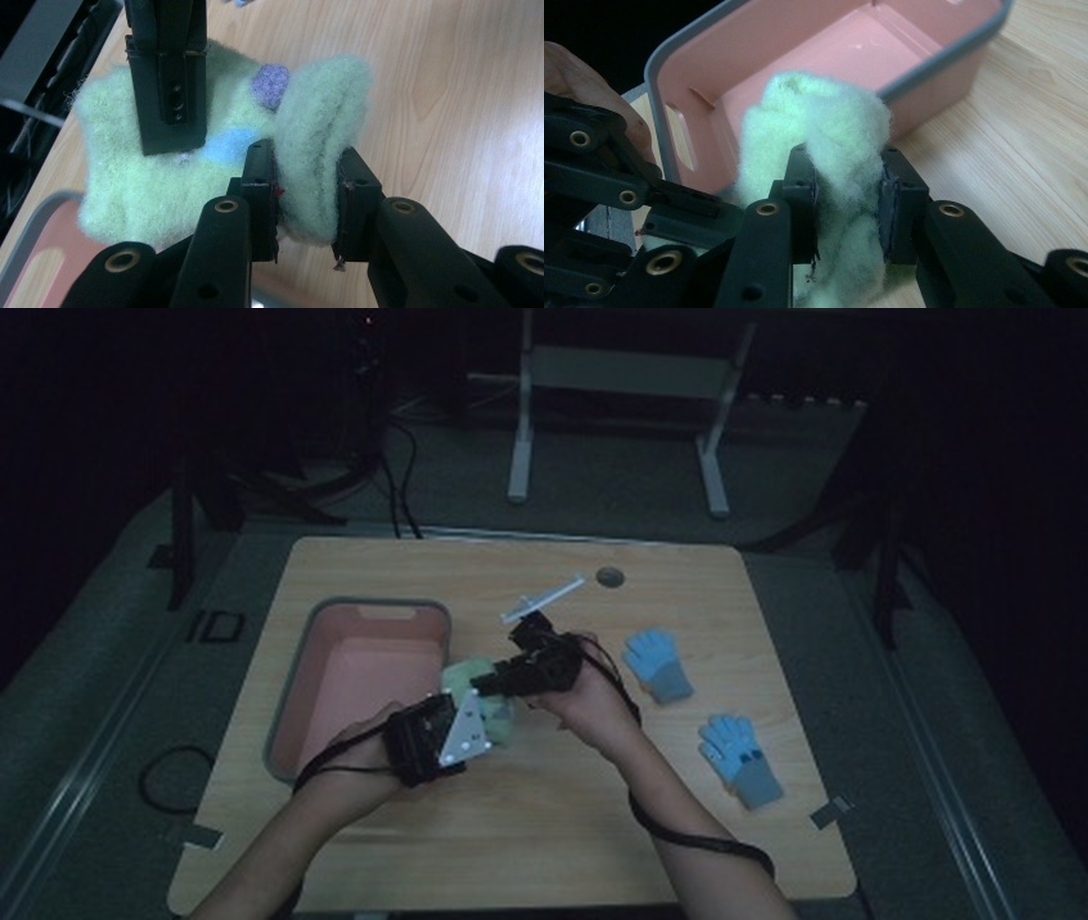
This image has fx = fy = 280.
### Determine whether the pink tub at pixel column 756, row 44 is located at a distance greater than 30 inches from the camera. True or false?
False

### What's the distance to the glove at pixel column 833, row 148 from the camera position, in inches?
Roughly 3 inches

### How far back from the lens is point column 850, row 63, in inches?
Roughly 12 inches

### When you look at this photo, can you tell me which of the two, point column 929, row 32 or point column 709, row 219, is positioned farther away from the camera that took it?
Point column 929, row 32

